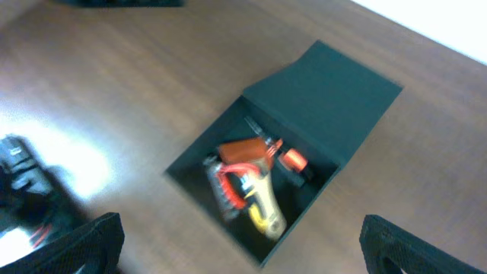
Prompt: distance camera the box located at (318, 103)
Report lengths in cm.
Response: ~42.6 cm

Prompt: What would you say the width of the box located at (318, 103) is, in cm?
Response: ~19.9 cm

